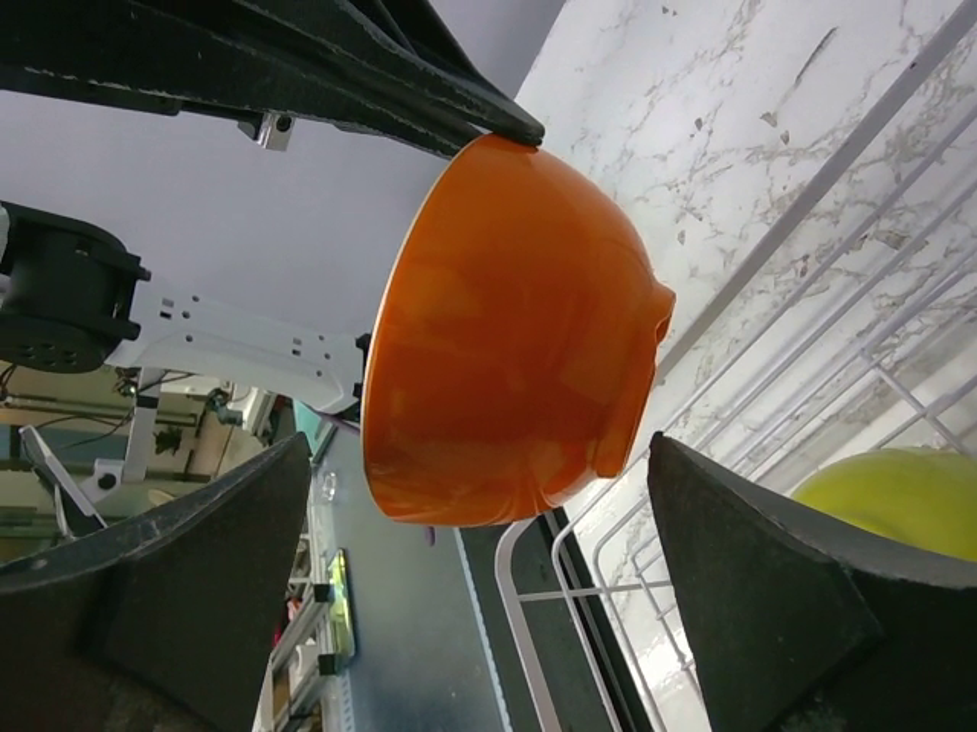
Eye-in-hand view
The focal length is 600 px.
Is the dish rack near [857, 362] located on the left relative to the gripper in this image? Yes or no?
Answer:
No
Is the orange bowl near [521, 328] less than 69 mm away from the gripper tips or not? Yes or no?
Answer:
Yes
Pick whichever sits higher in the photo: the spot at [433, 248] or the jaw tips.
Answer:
The spot at [433, 248]
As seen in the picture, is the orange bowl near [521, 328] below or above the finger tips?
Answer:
Above
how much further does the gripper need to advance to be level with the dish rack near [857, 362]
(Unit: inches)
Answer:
Approx. 4.8 in
